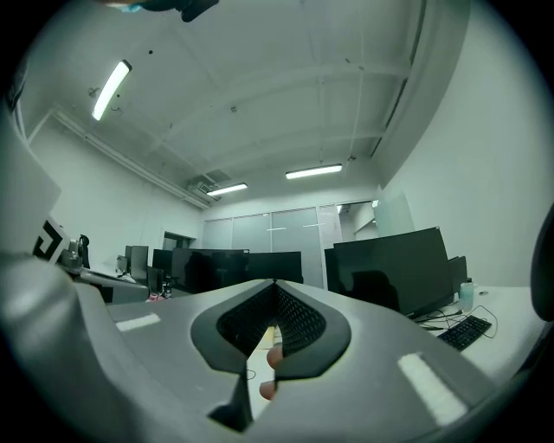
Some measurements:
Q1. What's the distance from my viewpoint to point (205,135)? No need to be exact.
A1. approximately 222 cm

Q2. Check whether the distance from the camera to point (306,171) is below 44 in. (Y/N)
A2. N

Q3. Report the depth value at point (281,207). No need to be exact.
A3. approximately 324 cm

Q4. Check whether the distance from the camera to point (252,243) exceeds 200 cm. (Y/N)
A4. Y

